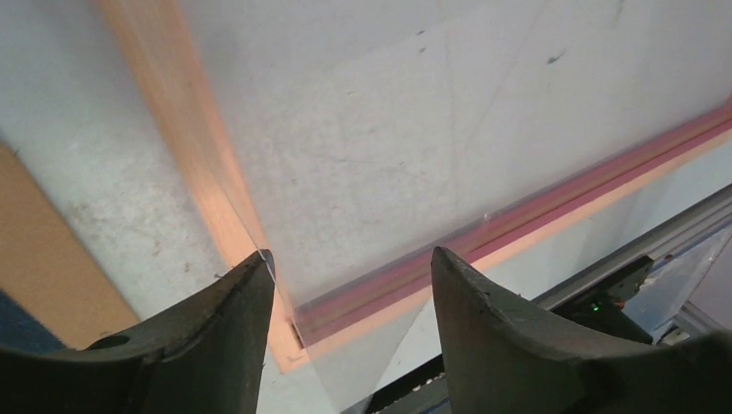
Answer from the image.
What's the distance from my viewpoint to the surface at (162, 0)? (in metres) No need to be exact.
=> 0.13
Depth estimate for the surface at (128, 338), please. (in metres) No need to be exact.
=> 0.07
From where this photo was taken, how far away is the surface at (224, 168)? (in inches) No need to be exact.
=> 7
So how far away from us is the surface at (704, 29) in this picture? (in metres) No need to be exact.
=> 0.28
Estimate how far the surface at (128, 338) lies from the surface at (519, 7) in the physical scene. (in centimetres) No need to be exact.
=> 21
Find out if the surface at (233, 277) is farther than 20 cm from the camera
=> No
